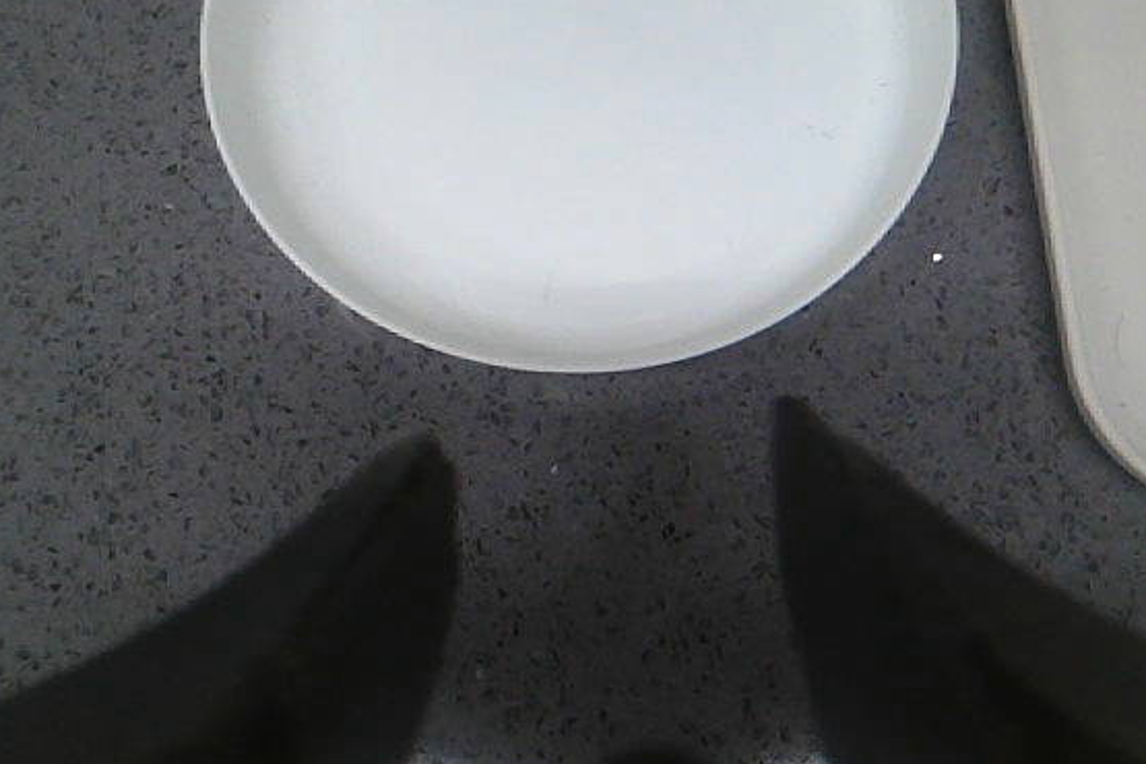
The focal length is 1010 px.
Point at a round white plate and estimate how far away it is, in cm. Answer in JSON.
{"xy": [575, 89], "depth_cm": 26.4}
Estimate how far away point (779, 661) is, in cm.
21.8
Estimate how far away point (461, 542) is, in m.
0.228
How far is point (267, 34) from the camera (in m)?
0.264
